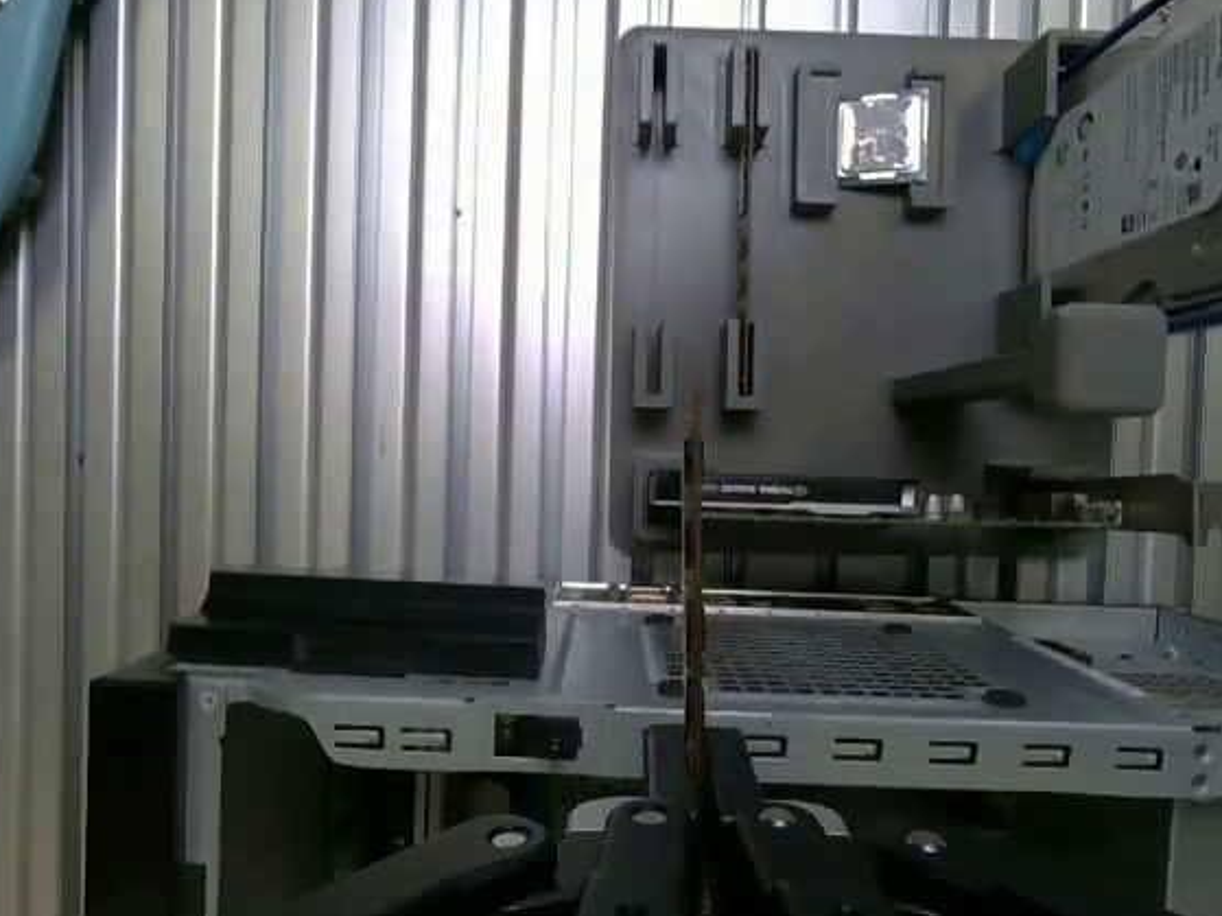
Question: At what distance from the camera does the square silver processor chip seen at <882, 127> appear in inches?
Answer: approximately 13.6 inches

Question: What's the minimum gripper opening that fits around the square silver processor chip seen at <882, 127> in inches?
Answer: approximately 1.4 inches

